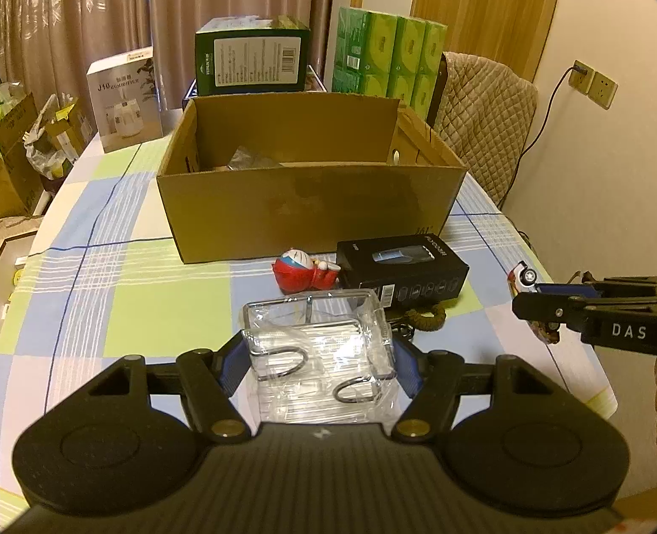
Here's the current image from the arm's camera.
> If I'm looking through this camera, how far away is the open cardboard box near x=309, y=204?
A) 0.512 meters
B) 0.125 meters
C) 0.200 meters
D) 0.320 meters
D)
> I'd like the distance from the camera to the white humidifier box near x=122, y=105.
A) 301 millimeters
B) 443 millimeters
B)
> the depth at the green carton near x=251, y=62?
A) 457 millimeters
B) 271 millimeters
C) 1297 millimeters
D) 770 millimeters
A)
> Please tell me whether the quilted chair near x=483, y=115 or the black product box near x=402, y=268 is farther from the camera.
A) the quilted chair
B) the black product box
A)
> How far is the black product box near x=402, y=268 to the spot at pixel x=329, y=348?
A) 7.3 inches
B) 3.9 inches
A)
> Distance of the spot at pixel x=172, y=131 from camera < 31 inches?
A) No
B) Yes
B)
